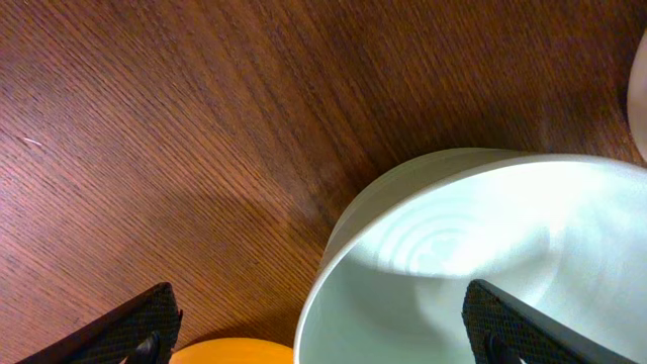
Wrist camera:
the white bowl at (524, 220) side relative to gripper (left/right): right
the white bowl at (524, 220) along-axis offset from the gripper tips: 3.9cm
